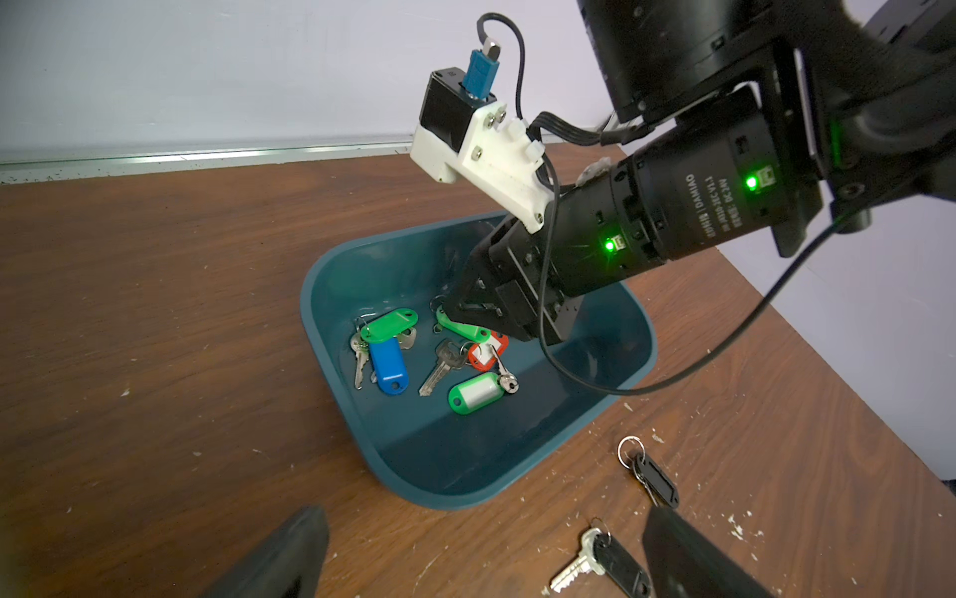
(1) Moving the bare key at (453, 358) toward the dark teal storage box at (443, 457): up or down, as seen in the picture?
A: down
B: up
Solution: A
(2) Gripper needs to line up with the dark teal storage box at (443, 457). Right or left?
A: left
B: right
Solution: A
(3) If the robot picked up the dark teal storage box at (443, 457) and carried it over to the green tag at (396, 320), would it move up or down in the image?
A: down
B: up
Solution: B
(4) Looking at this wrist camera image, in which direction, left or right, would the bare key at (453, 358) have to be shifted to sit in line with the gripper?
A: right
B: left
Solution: A
